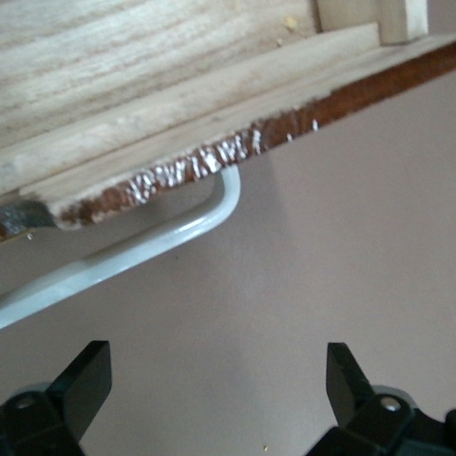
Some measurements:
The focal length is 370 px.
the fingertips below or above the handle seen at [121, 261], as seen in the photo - below
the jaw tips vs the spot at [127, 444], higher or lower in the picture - higher
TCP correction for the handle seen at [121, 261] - 2 inches to the left; 2 inches up
